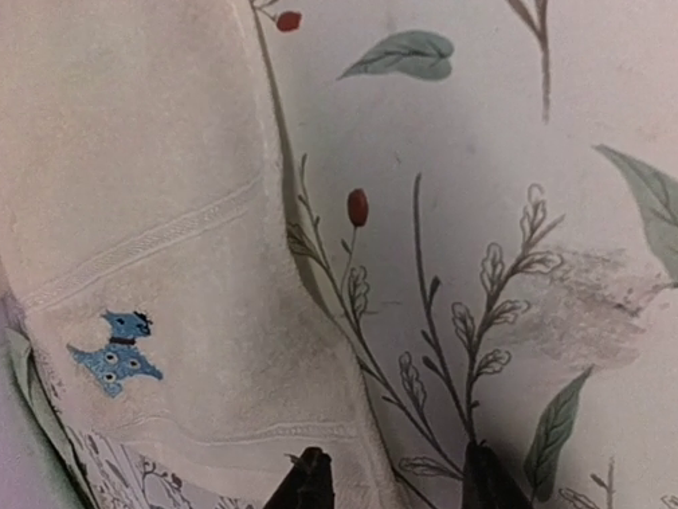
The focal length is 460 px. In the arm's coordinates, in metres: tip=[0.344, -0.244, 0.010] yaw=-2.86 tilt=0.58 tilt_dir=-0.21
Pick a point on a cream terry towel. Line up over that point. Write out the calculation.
Cream terry towel: at (181, 339)
Spot straight below the gripper: (418, 446)
Error right in the picture ≈ -0.081 m
Error up in the picture ≈ 0.012 m
Picture right, in the arm's axes = (cos(yaw), sin(yaw)) = (cos(-2.86), sin(-2.86)) = (-0.961, -0.278)
Picture up, in the arm's axes = (-sin(yaw), cos(yaw)) = (0.278, -0.961)
Move = error right · picture right + error up · picture up = -0.081 · (-0.961, -0.278) + 0.012 · (0.278, -0.961) = (0.081, 0.011) m
New position = tip + move = (0.344, -0.244) + (0.081, 0.011) = (0.425, -0.233) m
Length of the move = √(0.081² + 0.011²) = 0.082 m
Already lined up (within 0.02 m)? 0.082 ≥ 0.02, so no
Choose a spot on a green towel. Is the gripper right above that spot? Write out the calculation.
Green towel: at (39, 426)
Spot straight below the gripper: (418, 446)
Error right in the picture ≈ -0.363 m
Error up in the picture ≈ -0.149 m (as if seen from straight overhead; perspective puts the point's pixel above the landing spot)
Picture right, in the arm's axes = (cos(yaw), sin(yaw)) = (cos(-2.86), sin(-2.86)) = (-0.961, -0.278)
Picture up, in the arm's axes = (-sin(yaw), cos(yaw)) = (0.278, -0.961)
Move = error right · picture right + error up · picture up = -0.363 · (-0.961, -0.278) + (-0.149) · (0.278, -0.961) = (0.307, 0.244) m
New position = tip + move = (0.344, -0.244) + (0.307, 0.244) = (0.651, 0.000) m
Length of the move = √(0.307² + 0.244²) = 0.392 m
Lined up (within 0.02 m)? 0.392 ≥ 0.02, so no
